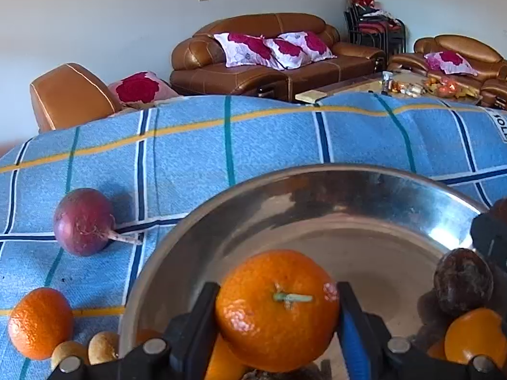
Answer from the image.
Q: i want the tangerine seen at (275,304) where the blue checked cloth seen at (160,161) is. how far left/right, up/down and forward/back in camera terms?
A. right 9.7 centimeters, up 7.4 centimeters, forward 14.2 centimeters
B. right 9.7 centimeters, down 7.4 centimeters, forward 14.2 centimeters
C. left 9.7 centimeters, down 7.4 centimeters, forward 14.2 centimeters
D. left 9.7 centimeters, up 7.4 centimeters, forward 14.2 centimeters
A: D
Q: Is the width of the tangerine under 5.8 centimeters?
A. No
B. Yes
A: B
